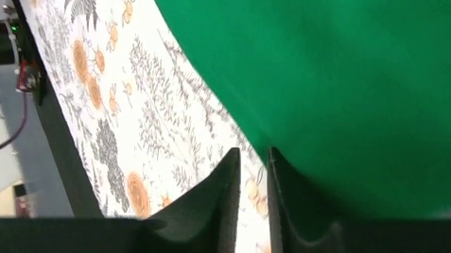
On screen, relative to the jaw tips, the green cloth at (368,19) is higher.
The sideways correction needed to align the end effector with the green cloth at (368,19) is 3 cm to the right.
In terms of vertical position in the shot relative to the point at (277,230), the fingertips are further up.
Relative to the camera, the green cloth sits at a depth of 11 cm.
